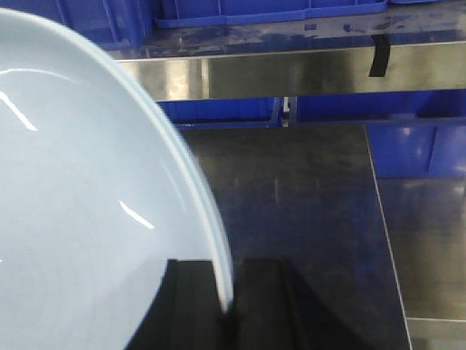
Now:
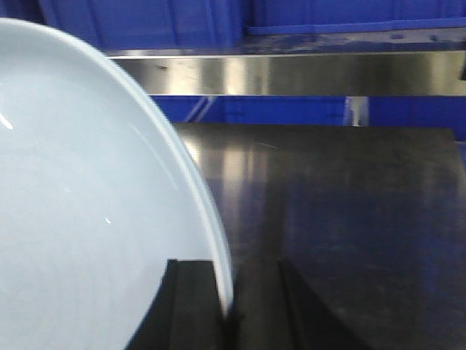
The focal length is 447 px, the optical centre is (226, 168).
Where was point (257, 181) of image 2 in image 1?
hidden
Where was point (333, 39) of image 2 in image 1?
[245, 32]
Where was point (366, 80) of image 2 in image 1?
[279, 79]
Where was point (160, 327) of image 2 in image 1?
on the gripper
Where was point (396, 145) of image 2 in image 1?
[312, 147]
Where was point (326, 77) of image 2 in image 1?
[237, 77]
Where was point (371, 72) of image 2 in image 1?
[283, 70]
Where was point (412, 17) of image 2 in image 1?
[326, 5]
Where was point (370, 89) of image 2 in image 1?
[283, 88]
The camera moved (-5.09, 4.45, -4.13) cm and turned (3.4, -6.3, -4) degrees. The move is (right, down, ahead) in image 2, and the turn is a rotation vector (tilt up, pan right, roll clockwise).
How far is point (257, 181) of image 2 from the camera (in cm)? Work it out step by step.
Match in image 1: hidden, so can't triangulate
Depth by eye ~ 52.9 cm
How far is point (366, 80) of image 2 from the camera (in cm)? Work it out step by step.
Match in image 1: (279, 79)
Lens distortion: small
Corrected for the turn = (279, 79) rotated by (-3.4, 6.3, 4) degrees = (334, 110)
Parallax in x = 334 - 366 = -32 px
Pixels from centre = 334 - 226 = 108 px
Depth = (focal length * move right - pixels from centre * move ahead) / parallax = (447 * (-5.09) - 108 * (-4.13)) / (-32) = (-2275.23 - (-446.04)) / (-32) = -1829.19 / (-32) = 57.2 cm
